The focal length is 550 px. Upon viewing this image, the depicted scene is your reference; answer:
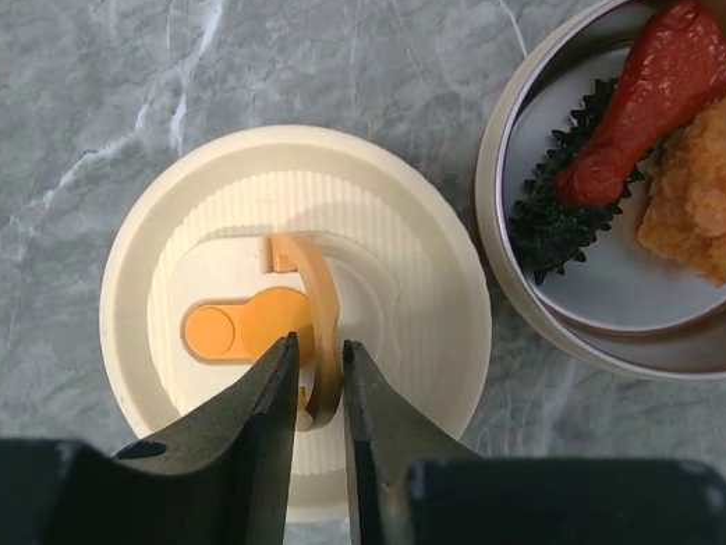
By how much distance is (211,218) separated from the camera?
0.162 m

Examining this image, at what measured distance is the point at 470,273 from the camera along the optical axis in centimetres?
15.6

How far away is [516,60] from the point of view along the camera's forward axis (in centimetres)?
20.5

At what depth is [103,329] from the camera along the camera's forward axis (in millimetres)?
161

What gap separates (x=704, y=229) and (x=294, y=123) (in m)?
0.145

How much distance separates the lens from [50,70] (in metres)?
0.223

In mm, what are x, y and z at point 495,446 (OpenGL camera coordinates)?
(53, -70, -219)

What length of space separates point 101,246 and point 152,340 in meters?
0.083

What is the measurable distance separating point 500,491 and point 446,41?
0.664ft

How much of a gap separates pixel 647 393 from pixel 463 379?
0.321 feet

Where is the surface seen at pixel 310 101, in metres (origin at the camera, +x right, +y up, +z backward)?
(-0.021, 0.067, -0.214)

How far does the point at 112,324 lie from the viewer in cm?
16.0

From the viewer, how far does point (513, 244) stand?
0.189 meters

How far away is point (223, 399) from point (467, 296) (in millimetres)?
83

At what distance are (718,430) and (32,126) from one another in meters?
0.302

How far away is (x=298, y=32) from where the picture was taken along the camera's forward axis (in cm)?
21.2

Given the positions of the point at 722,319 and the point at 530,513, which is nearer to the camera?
the point at 530,513

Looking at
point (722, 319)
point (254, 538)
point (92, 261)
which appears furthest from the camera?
point (92, 261)

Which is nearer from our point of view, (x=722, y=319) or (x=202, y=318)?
(x=202, y=318)

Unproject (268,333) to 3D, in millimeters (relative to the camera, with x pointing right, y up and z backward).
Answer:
(-27, -17, -152)

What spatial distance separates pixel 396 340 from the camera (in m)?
0.163

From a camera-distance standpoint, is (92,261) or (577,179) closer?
(577,179)

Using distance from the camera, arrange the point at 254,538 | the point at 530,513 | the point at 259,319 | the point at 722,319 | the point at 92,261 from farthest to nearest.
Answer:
the point at 92,261 → the point at 722,319 → the point at 259,319 → the point at 254,538 → the point at 530,513
